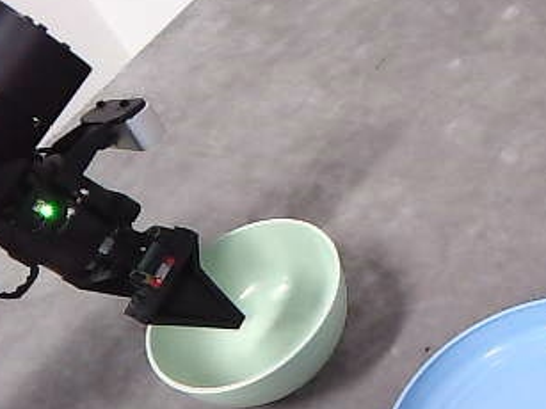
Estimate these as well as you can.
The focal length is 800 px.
(1) distance from camera to pixel 52,41? In cm, please.
Solution: 44.0
(2) Give me the depth of pixel 486,207. In cm, please.
Solution: 53.8
(3) dist pixel 502,139 to pixel 401,347? In cm, please.
Solution: 18.7
(4) Between pixel 201,191 and pixel 52,41, what's the distance? In cm, please.
Solution: 27.8
(5) Length of the straight line joining pixel 274,175 and pixel 96,326? In cm, please.
Solution: 18.4
(6) depth of pixel 201,191
In cm, please.
Solution: 70.4
(7) Tell me if pixel 502,139 is beyond 100 cm from the camera.
Solution: No
